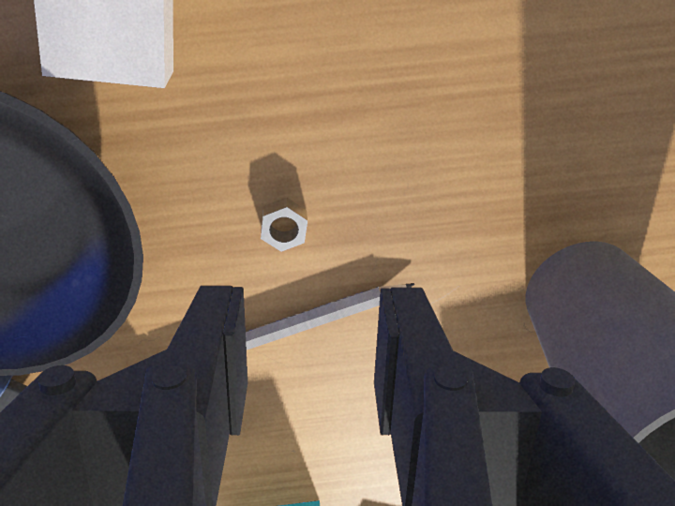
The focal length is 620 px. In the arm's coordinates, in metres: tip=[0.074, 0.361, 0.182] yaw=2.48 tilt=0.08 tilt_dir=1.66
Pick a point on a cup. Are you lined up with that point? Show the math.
Cup: at (611, 337)
Where the gripper would land: (295, 128)
Error right in the picture ≈ 0.099 m
Error up in the picture ≈ -0.048 m
Picture right, in the arm's axes = (cos(yaw), sin(yaw)) = (cos(2.48), sin(2.48)) = (-0.789, 0.614)
Picture up, in the arm's axes = (-sin(yaw), cos(yaw)) = (-0.614, -0.789)
Move = error right · picture right + error up · picture up = 0.099 · (-0.789, 0.614) + (-0.048) · (-0.614, -0.789) = (-0.049, 0.099) m
Target = tip + move = (0.074, 0.361) + (-0.049, 0.099) = (0.025, 0.460) m
Length of the move = √((-0.049)² + 0.099²) = 0.110 m
Lined up (within 0.02 m)? 0.110 ≥ 0.02, so no
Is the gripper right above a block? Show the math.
Block: at (107, 40)
Where the gripper would land: (295, 128)
Error right in the picture ≈ -0.054 m
Error up in the picture ≈ 0.033 m
Picture right, in the arm's axes = (cos(yaw), sin(yaw)) = (cos(2.48), sin(2.48)) = (-0.789, 0.614)
Picture up, in the arm's axes = (-sin(yaw), cos(yaw)) = (-0.614, -0.789)
Move = error right · picture right + error up · picture up = -0.054 · (-0.789, 0.614) + 0.033 · (-0.614, -0.789) = (0.022, -0.059) m
Target = tip + move = (0.074, 0.361) + (0.022, -0.059) = (0.096, 0.302) m
Length of the move = √(0.022² + (-0.059)²) = 0.063 m
Lined up (within 0.02 m)? 0.063 ≥ 0.02, so no
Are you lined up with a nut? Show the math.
Nut: at (284, 237)
Where the gripper would land: (295, 128)
Error right in the picture ≈ -0.004 m
Error up in the picture ≈ -0.040 m
Picture right, in the arm's axes = (cos(yaw), sin(yaw)) = (cos(2.48), sin(2.48)) = (-0.789, 0.614)
Picture up, in the arm's axes = (-sin(yaw), cos(yaw)) = (-0.614, -0.789)
Move = error right · picture right + error up · picture up = -0.004 · (-0.789, 0.614) + (-0.040) · (-0.614, -0.789) = (0.028, 0.029) m
Target = tip + move = (0.074, 0.361) + (0.028, 0.029) = (0.102, 0.390) m
Length of the move = √(0.028² + 0.029²) = 0.040 m
Lined up (within 0.02 m)? 0.040 ≥ 0.02, so no
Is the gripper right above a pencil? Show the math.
Pencil: at (316, 317)
Where the gripper would land: (295, 128)
Error right in the picture ≈ 0.008 m
Error up in the picture ≈ -0.076 m
Picture right, in the arm's axes = (cos(yaw), sin(yaw)) = (cos(2.48), sin(2.48)) = (-0.789, 0.614)
Picture up, in the arm's axes = (-sin(yaw), cos(yaw)) = (-0.614, -0.789)
Move = error right · picture right + error up · picture up = 0.008 · (-0.789, 0.614) + (-0.076) · (-0.614, -0.789) = (0.040, 0.065) m
Target = tip + move = (0.074, 0.361) + (0.040, 0.065) = (0.114, 0.426) m
Length of the move = √(0.040² + 0.065²) = 0.076 m
Lined up (within 0.02 m)? 0.076 ≥ 0.02, so no
